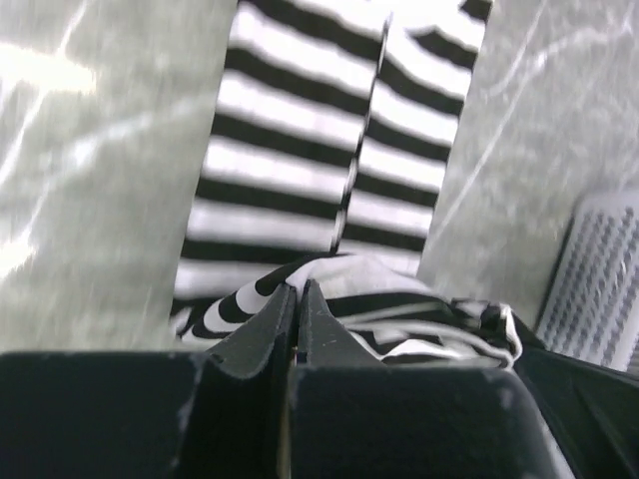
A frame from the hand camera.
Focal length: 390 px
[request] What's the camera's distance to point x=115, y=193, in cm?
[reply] 22.1cm
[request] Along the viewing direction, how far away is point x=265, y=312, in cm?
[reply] 10.6cm
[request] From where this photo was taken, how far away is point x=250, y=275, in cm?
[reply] 27.1cm
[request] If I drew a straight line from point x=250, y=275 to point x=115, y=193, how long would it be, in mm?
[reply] 99mm
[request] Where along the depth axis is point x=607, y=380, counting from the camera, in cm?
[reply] 19.8cm
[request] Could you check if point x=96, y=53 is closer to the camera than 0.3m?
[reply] yes
